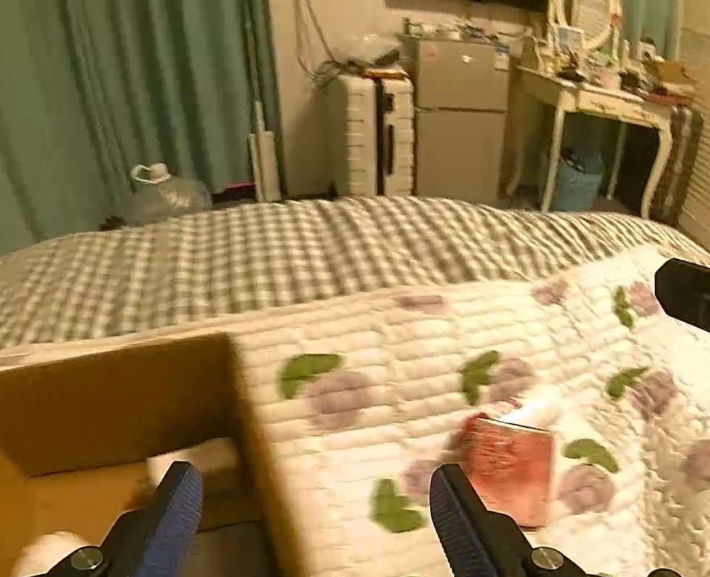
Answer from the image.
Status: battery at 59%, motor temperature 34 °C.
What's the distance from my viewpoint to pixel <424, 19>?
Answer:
roughly 174 cm
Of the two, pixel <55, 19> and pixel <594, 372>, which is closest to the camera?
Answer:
pixel <594, 372>
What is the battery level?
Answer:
The battery level is 59%.
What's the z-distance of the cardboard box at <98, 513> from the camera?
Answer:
roughly 23 cm
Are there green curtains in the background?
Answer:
Yes, green curtains hang in the background on the left.
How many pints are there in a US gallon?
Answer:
There are 8 pints in a US gallon.
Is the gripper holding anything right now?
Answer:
No, the gripper's fingers are open and nothing is held between them.
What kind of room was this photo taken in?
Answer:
A bedroom
